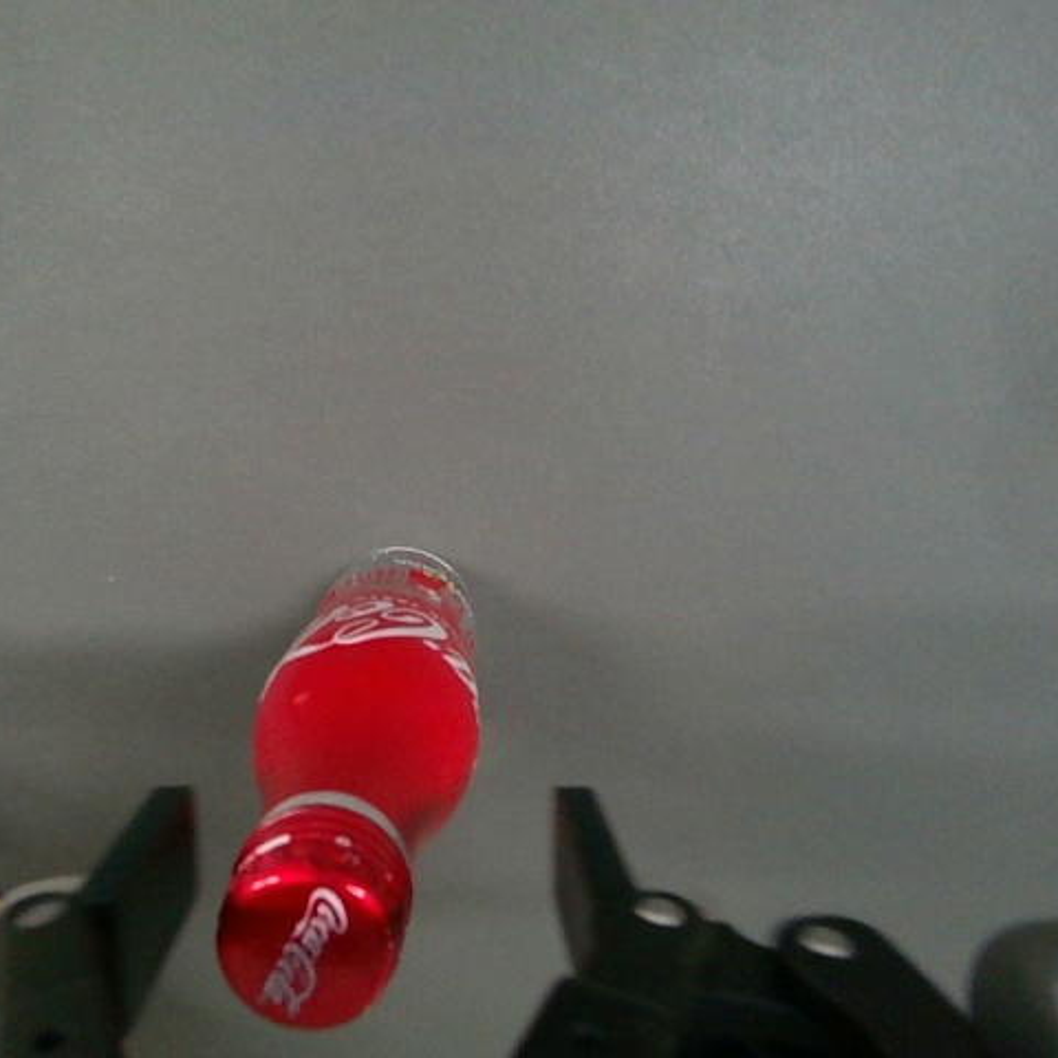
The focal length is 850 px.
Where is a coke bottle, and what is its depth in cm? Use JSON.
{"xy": [369, 706], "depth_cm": 17.3}
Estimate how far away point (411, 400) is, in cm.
29.1
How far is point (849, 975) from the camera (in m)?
0.089
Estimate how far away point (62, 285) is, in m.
0.287
